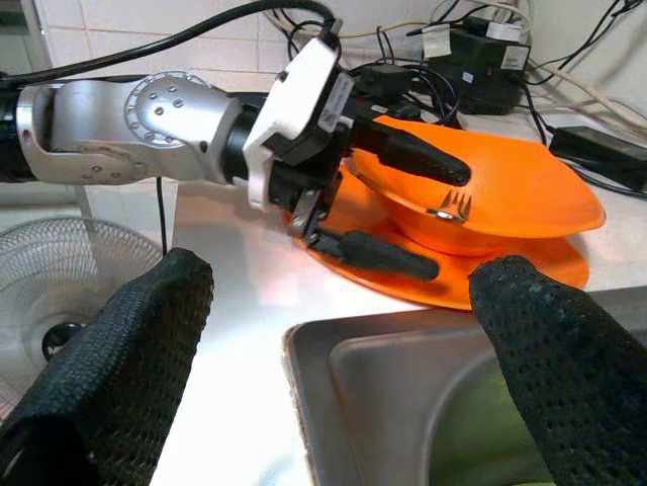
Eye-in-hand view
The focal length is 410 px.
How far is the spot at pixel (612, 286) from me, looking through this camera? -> Depth: 304 mm.
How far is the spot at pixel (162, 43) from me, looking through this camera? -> Depth: 252 mm.
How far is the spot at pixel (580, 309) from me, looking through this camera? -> Depth: 70 mm.
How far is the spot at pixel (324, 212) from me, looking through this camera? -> Depth: 251 mm.
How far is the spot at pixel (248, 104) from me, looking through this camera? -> Depth: 239 mm.
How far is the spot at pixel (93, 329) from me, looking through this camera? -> Depth: 65 mm.
